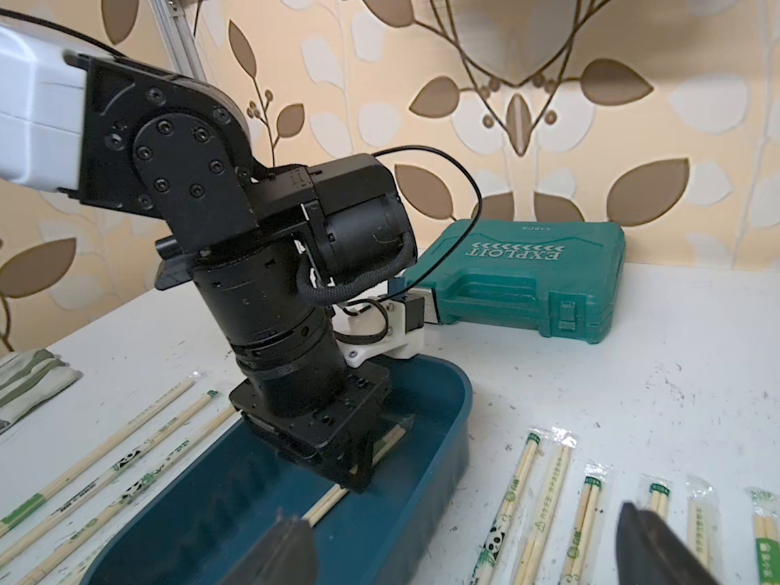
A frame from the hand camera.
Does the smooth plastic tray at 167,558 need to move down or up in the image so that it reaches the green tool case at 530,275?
up

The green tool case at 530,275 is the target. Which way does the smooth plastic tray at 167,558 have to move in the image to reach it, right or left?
right

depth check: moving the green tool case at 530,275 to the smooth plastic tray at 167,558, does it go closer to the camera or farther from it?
closer

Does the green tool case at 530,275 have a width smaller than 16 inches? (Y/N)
Y

